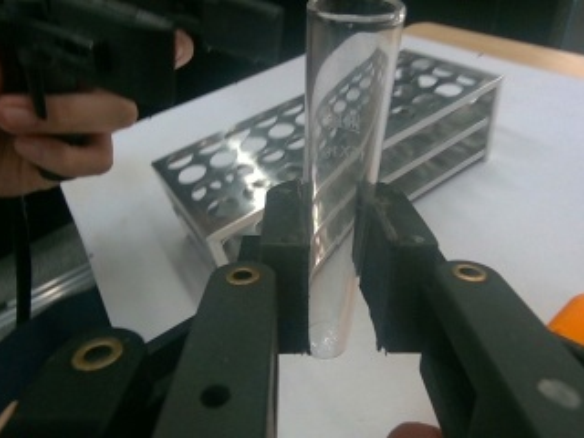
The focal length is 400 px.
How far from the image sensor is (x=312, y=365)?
22.7 cm

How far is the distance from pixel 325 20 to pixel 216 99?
0.47 m

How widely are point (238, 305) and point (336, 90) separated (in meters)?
0.04

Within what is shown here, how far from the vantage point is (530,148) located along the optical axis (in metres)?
0.34

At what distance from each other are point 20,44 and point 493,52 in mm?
564

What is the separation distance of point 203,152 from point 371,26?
0.739 ft

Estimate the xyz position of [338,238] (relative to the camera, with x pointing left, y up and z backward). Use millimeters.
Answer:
(-10, -4, -88)

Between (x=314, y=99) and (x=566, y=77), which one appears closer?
(x=314, y=99)

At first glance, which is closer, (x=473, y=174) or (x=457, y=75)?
(x=457, y=75)

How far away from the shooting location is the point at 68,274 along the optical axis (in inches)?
47.75

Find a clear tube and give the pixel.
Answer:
(345, 137)

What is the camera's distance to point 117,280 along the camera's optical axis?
0.31 metres

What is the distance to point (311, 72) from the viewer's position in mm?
73

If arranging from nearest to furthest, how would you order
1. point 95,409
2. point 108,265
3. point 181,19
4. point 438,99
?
point 95,409 < point 181,19 < point 438,99 < point 108,265

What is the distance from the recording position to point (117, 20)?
106 millimetres

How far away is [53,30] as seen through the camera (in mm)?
114

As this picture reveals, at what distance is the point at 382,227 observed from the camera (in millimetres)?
81

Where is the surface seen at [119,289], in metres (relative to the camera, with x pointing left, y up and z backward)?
(0.129, -0.053, -0.300)
